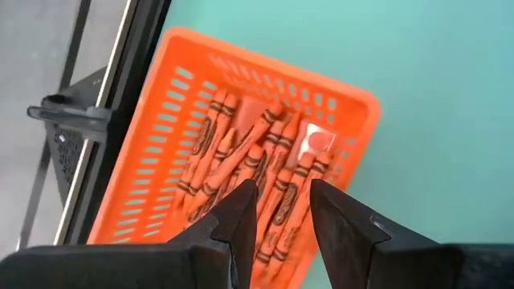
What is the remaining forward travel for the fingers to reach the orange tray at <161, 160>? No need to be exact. 0.05 meters
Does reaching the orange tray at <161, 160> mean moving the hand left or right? left
